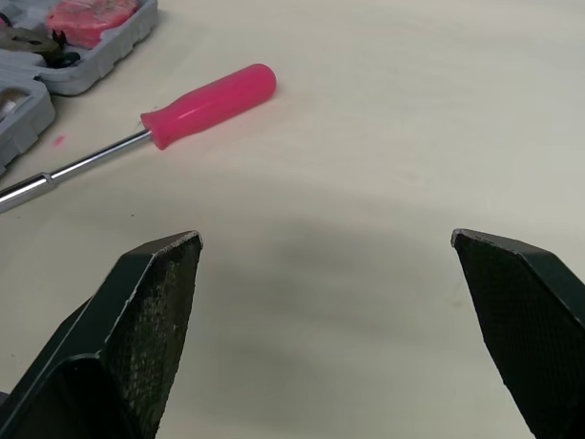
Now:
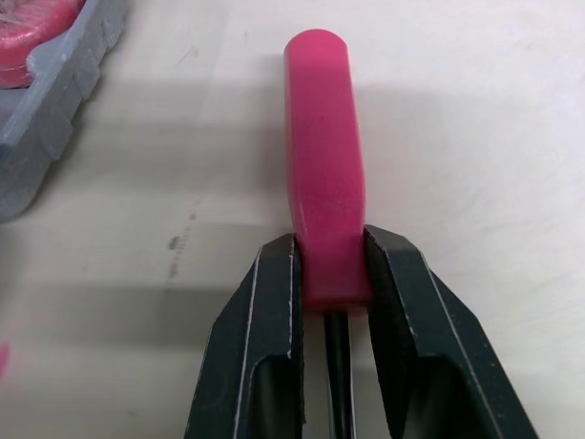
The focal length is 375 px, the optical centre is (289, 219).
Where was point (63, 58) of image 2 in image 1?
[116, 34]
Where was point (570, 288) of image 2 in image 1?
[318, 156]
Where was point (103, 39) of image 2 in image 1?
[137, 33]
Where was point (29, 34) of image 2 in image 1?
[104, 24]
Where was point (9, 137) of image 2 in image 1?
[86, 57]
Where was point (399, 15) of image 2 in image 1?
[297, 44]
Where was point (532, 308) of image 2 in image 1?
[295, 160]
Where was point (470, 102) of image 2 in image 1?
[313, 84]
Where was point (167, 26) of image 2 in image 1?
[172, 34]
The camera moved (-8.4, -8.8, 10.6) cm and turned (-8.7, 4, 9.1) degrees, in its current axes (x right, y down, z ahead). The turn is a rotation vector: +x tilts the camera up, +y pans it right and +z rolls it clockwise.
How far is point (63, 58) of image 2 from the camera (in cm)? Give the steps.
Same point in image 1: (116, 34)
Lens distortion: small
Without the rotation = (116, 34) rotated by (8.7, -4, -9.1) degrees = (30, -15)
Shift in y = -15 − 58 = -73 px
Pixels from centre = -15 − 219 = -234 px
Depth = (focal length × move down − pixels from centre × move ahead) / shift = (375 × (-8.8) − (-234) × 10.6) / (-73) = (-3300 − (-2480.4)) / (-73) = -819.6 / (-73) = 11.2 cm
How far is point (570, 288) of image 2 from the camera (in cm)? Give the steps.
Same point in image 1: (318, 156)
Lens distortion: too large to triangulate
Depth ≈ 10.1 cm
